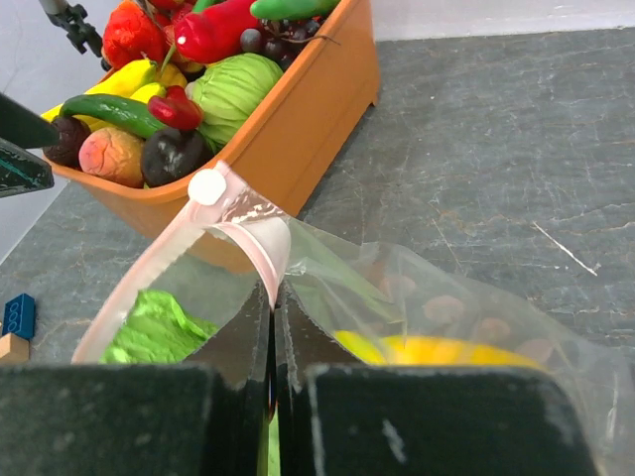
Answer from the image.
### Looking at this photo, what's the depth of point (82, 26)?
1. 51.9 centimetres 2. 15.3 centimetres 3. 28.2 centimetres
1.

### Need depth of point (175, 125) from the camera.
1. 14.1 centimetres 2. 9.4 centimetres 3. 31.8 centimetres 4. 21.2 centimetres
3.

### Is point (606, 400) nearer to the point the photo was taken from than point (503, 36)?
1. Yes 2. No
1.

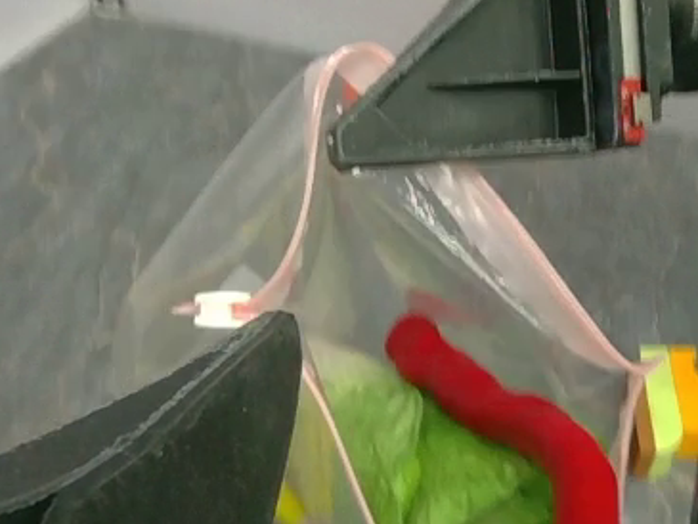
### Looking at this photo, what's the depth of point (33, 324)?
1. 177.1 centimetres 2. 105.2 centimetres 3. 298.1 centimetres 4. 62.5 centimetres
4.

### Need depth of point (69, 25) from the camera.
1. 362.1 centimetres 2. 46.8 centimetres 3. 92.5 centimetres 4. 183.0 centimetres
3.

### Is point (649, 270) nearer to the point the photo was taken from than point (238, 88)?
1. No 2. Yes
2.

